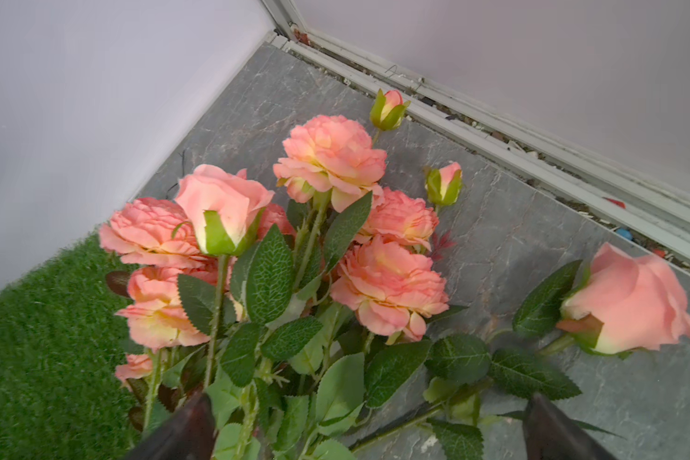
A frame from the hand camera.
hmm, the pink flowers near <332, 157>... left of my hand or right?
left
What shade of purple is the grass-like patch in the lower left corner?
The grass-like patch isn't purple; it is green.
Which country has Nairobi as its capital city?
Nairobi is the capital city of Kenya.
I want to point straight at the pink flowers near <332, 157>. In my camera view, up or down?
up
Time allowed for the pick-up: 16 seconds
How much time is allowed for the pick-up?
The time allowed for the pick-up is 16 seconds.
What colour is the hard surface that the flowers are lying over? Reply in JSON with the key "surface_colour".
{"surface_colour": "grey"}
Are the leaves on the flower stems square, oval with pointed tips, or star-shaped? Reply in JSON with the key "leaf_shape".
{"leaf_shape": "oval with pointed tips"}
